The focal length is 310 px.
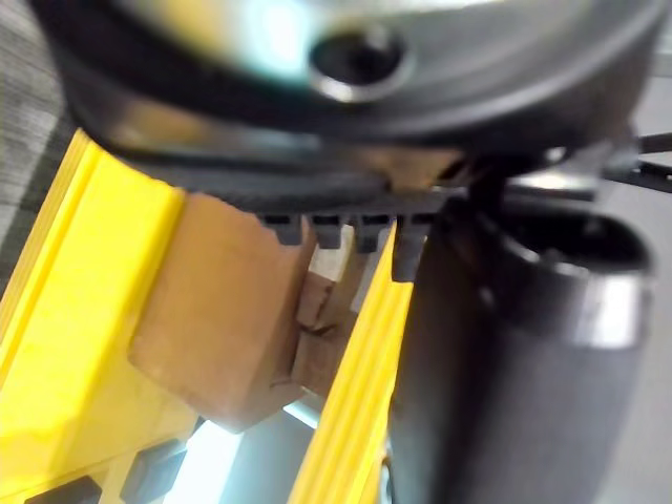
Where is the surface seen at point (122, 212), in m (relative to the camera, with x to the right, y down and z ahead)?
(-0.405, -0.103, 0.561)

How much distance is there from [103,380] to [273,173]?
0.799m

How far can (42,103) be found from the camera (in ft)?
1.944

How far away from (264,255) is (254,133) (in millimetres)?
527

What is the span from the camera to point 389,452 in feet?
0.268

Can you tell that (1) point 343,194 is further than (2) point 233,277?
No

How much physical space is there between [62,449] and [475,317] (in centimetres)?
88.3

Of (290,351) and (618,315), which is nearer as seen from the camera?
(618,315)

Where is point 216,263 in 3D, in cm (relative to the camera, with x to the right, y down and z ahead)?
(-24.9, -1.4, 58.9)

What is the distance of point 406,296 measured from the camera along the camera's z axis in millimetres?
251

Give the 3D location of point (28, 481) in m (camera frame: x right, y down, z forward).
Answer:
(-0.603, 0.395, 0.571)

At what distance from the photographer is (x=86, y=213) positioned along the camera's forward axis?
1.681 feet

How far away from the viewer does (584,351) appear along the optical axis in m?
0.042

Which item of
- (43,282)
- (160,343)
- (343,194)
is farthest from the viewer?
(160,343)

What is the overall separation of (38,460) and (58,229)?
45.0cm

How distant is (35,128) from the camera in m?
0.597

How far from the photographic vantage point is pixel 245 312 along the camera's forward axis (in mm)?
555

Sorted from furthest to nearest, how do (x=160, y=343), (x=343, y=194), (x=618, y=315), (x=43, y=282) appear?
(x=160, y=343), (x=43, y=282), (x=343, y=194), (x=618, y=315)

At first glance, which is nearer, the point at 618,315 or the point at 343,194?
the point at 618,315

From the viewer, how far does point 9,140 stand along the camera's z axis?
1.861 feet

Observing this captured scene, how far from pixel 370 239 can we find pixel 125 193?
23.56 inches

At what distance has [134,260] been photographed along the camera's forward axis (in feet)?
2.007

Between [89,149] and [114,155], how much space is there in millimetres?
587
